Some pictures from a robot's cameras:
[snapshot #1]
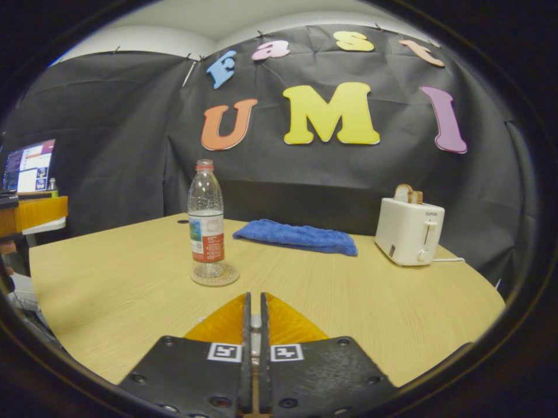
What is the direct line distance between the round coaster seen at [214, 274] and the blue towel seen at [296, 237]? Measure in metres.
0.286 m
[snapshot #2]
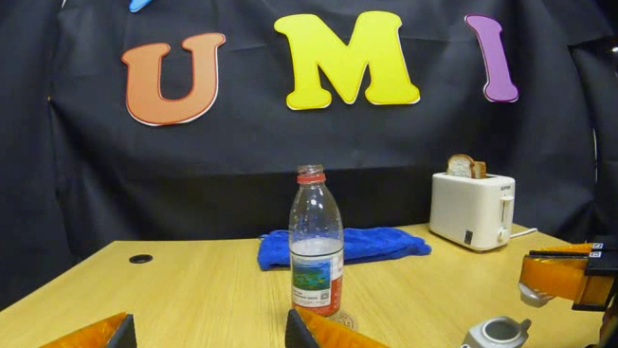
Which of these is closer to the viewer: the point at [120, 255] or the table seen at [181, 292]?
the table seen at [181, 292]
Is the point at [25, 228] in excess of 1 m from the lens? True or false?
false
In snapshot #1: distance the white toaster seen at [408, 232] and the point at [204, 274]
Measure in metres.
0.449 m
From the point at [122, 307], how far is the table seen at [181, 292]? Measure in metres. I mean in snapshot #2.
0.093 m
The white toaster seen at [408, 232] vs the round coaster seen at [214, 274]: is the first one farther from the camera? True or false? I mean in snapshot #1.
true
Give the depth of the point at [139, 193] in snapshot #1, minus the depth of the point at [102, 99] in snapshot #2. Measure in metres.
0.148 m
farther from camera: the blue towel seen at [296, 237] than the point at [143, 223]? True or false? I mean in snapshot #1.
false
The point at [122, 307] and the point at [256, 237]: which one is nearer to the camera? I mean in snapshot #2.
the point at [122, 307]
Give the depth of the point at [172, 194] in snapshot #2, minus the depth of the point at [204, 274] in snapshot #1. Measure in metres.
0.351 m
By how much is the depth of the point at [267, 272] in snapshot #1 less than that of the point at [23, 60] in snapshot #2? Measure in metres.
0.156 m
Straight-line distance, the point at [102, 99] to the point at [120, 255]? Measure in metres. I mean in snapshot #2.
0.462 m
